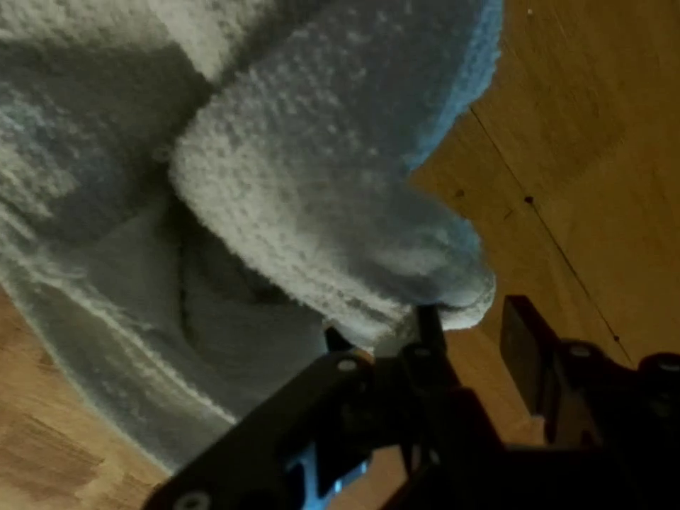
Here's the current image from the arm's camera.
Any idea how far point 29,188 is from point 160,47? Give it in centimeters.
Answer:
~4.8 cm.
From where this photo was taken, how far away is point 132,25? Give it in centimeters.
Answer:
~13.4 cm.
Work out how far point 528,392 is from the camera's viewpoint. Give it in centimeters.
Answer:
~14.6 cm.
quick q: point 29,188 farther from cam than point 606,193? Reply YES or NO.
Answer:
NO.
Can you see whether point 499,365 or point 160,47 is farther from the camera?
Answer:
Point 499,365.
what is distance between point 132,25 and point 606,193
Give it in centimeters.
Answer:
~29.8 cm.
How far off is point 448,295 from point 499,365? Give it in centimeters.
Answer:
~23.9 cm.
